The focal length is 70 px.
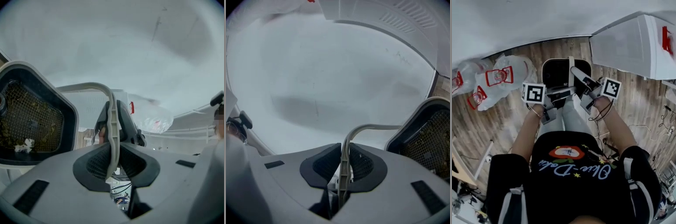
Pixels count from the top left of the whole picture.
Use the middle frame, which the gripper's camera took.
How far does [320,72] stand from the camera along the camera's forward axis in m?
0.21

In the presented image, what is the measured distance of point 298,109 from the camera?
0.29 m

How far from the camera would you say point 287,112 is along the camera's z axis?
304 millimetres

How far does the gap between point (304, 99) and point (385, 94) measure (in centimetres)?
36.1

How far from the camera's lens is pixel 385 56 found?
0.16m

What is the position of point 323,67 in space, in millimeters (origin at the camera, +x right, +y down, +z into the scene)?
(-52, -150, 198)

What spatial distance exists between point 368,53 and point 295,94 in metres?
0.32

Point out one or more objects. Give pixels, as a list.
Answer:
- handle (371,127)
- container (440,142)

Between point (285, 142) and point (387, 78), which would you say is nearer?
point (387, 78)

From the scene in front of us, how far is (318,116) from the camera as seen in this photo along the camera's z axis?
31.8cm

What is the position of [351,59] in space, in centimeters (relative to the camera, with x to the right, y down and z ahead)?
(4.3, -17.6, 18.1)

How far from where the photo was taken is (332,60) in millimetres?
186

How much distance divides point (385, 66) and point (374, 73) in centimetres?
5.1

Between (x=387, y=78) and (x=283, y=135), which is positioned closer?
(x=387, y=78)

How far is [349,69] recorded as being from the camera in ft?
0.67

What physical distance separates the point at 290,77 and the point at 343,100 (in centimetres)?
23.0

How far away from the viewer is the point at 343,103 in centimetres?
28.1
